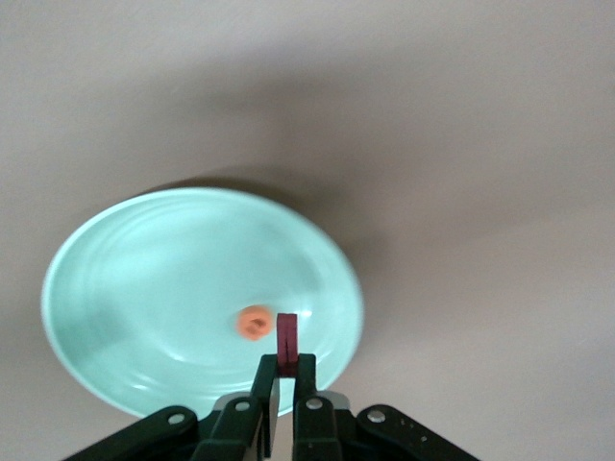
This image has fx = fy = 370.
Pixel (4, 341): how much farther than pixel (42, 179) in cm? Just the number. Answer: 4.8
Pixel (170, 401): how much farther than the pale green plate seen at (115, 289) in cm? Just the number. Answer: 4.0
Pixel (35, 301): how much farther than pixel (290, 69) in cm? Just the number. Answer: 4.9
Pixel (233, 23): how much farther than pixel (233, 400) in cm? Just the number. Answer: 6.6
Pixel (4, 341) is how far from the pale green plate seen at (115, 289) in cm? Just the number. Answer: 9.8
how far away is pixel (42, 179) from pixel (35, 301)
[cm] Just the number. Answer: 9.0
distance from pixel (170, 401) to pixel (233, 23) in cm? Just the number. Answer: 26.1
